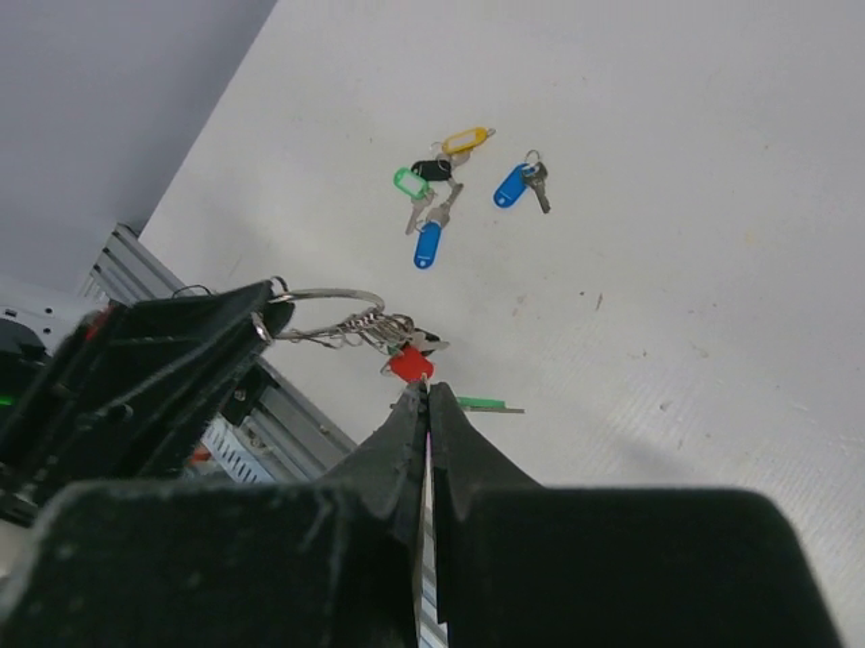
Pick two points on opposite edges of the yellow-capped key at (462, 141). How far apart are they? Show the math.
Physical size ≈ 5.4 cm
Edge pixels: (442, 147), (493, 133)
Apparent size = sqrt((493 - 442)^2 + (147 - 133)^2) = 53 px
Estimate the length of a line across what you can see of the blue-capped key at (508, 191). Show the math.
Physical size ≈ 3.6 cm
Edge pixels: (497, 205), (522, 175)
Apparent size = sqrt((522 - 497)^2 + (205 - 175)^2) = 39 px
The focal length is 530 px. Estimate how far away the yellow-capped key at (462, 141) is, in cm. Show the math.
Distance from the camera = focal length * physical size / apparent size = 530 * 5.4 / 53 = 54.0 cm
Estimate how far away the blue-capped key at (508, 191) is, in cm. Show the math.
Distance from the camera = focal length * physical size / apparent size = 530 * 3.6 / 39 = 48.9 cm
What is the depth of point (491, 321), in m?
0.479
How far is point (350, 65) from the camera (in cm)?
63.3
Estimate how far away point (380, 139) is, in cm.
58.6
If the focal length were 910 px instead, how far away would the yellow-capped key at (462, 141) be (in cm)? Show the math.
Distance from the camera = focal length * physical size / apparent size = 910 * 5.4 / 53 = 92.7 cm
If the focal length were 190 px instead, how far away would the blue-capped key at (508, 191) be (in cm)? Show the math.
Distance from the camera = focal length * physical size / apparent size = 190 * 3.6 / 39 = 17.5 cm
